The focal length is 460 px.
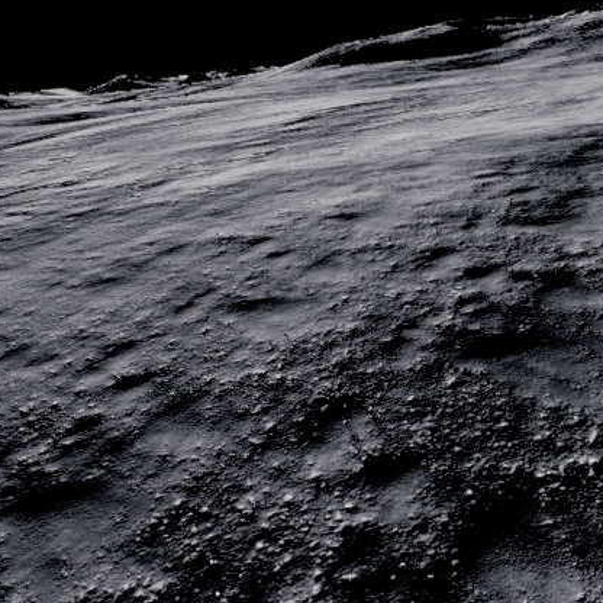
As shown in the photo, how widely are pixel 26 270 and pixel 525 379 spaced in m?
11.8

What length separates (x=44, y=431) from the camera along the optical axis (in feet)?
21.2

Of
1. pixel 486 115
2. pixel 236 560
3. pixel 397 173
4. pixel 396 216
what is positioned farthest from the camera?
pixel 486 115

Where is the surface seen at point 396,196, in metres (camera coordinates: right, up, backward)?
(2.43, 2.66, -11.79)

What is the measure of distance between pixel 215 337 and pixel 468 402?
4.10 m

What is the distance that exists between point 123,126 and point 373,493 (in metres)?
45.3

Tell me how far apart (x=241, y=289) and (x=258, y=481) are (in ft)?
14.6

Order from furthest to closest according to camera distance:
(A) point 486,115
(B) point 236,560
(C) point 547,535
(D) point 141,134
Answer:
(D) point 141,134 → (A) point 486,115 → (B) point 236,560 → (C) point 547,535

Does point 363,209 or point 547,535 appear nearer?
point 547,535

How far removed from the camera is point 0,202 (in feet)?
70.7

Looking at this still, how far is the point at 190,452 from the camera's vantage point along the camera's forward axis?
561cm

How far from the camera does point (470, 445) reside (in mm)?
4925

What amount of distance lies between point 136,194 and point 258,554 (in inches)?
609

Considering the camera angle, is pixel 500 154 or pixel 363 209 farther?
pixel 500 154

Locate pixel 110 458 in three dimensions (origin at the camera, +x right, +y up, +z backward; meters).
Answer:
(-2.35, -1.95, -5.78)

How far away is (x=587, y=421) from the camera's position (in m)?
4.89

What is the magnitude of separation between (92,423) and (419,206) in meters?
8.18

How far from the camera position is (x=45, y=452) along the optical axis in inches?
239

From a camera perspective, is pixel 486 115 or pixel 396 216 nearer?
pixel 396 216

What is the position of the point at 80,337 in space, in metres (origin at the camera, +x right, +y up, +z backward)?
(-3.96, -0.65, -8.48)

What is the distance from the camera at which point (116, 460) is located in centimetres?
574

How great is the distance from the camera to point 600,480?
4.32 meters

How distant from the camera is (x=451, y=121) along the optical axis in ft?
67.8
